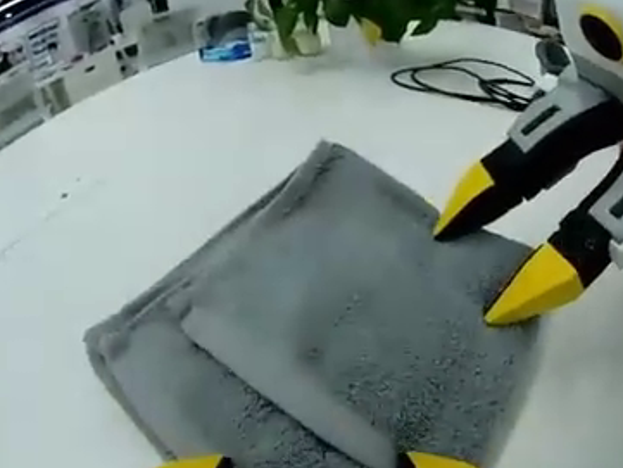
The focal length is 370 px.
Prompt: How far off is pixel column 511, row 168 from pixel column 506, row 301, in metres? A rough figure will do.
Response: 0.07

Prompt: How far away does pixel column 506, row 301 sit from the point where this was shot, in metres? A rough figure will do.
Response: 0.15

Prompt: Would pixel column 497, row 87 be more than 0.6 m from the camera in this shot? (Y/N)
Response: N

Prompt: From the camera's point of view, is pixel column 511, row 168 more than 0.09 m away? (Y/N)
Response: Y

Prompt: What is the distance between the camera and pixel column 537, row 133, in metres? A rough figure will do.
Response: 0.16

